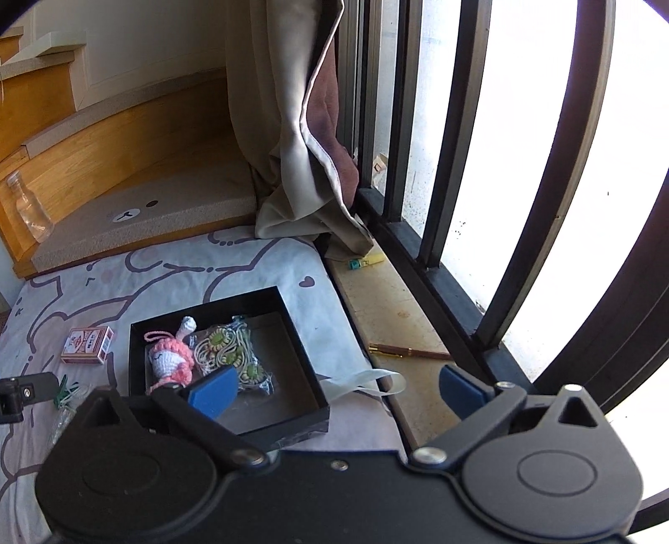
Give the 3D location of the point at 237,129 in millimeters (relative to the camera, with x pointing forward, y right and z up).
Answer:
(637, -247, 379)

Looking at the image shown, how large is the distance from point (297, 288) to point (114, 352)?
302 mm

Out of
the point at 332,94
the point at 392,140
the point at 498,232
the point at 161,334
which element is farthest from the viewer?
the point at 332,94

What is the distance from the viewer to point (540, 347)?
0.294m

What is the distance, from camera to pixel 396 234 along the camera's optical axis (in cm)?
48.6

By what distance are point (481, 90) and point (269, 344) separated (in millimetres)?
386

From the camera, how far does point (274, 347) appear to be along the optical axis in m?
0.366

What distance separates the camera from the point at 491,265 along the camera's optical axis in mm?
338

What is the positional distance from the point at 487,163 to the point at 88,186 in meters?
0.860

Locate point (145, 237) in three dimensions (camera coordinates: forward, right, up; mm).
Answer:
(516, -384, 102)

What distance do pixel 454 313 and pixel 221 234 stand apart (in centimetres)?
45.1

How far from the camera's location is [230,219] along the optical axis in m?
0.568

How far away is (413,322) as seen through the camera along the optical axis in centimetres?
49.9

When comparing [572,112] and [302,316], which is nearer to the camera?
[572,112]

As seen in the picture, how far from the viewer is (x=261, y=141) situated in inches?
24.33

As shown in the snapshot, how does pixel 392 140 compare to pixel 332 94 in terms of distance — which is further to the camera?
pixel 332 94

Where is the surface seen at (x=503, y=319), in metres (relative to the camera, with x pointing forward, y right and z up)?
(0.287, 0.166, -0.032)

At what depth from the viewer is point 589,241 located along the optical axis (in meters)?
0.208

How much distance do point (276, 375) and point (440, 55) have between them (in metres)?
0.443

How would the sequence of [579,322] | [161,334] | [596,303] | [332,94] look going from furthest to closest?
[332,94] > [161,334] > [579,322] > [596,303]

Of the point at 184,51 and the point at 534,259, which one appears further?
the point at 184,51

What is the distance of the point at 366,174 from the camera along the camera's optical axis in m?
0.582

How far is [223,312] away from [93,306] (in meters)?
0.292
